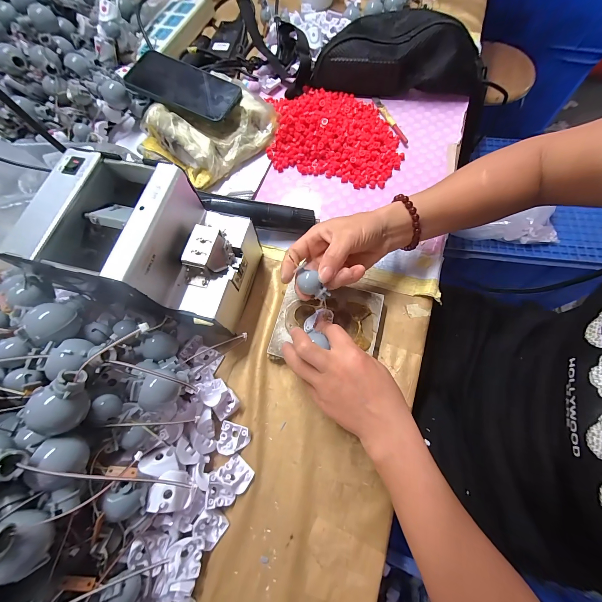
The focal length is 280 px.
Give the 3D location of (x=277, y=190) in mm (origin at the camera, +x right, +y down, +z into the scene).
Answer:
(-37, -172, 432)

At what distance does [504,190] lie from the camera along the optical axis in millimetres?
296

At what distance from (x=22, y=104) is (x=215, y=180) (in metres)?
0.33

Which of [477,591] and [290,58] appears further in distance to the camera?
[290,58]

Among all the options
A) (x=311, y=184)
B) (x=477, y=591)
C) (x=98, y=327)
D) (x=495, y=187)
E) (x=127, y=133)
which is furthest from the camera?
(x=127, y=133)

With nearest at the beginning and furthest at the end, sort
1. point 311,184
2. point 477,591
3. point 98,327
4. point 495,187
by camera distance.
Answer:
point 477,591 < point 98,327 < point 495,187 < point 311,184

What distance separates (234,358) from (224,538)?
7.07 inches

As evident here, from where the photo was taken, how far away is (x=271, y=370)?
0.33 meters

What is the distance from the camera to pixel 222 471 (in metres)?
0.28

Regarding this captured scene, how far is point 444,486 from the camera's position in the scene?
0.23 meters

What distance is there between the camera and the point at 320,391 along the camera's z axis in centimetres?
25.2

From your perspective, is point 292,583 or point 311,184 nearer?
point 292,583

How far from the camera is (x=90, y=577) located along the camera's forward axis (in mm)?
222

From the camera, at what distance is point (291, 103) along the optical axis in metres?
0.47

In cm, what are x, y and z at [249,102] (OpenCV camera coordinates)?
(-8.2, -31.7, 44.3)

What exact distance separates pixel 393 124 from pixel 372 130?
4.9cm

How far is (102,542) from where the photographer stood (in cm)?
22.8

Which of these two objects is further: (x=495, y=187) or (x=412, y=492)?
(x=495, y=187)

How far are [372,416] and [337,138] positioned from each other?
1.330 ft

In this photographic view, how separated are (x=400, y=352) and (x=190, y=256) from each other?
260 mm

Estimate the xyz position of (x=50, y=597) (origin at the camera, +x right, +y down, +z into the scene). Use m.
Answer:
(-0.183, 0.216, 0.203)

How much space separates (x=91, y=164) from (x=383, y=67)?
45.6 centimetres

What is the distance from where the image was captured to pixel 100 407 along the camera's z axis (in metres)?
0.24
